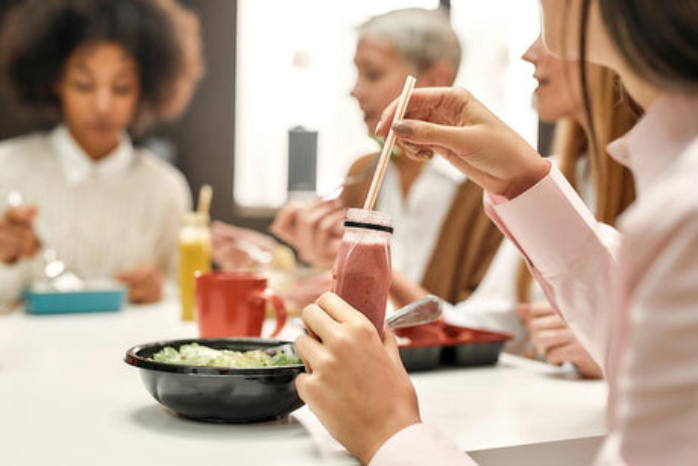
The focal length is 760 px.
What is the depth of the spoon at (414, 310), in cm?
108.8
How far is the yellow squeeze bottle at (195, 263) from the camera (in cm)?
189.3
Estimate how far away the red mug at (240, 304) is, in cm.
136.6
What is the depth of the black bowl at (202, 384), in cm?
85.4
